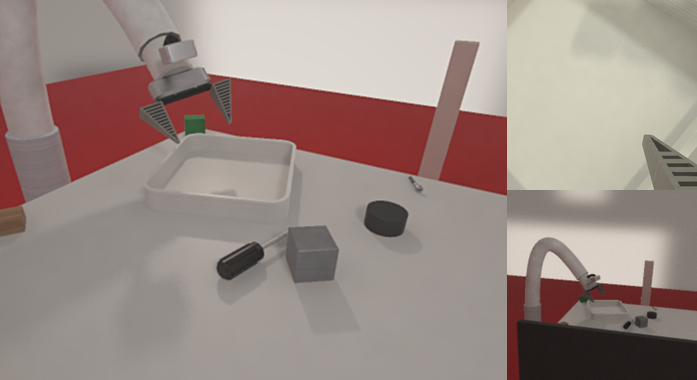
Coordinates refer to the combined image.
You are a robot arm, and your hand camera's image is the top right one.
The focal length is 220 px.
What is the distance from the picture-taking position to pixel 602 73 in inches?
7.15

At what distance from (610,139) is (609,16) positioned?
0.105 m

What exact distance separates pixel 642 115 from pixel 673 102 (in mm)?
25

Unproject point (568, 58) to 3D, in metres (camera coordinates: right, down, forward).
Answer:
(-0.029, -0.032, 0.187)

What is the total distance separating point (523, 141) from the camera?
0.174 metres

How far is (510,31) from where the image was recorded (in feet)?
0.648

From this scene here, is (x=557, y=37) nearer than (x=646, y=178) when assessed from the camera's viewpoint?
No

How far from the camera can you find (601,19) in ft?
0.633

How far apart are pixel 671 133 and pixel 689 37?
78 mm

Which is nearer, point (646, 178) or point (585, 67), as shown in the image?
point (646, 178)

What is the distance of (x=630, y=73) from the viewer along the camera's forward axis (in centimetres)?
18.0

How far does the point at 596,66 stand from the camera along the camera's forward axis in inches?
7.22

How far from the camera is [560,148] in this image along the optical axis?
6.70 inches

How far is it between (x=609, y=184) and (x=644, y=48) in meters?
0.109

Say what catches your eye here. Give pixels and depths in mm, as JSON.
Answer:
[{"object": "tray", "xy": [574, 89], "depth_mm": 180}]

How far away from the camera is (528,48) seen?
0.630 ft

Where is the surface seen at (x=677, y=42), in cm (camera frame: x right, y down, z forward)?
(5.9, -4.1, 18.3)
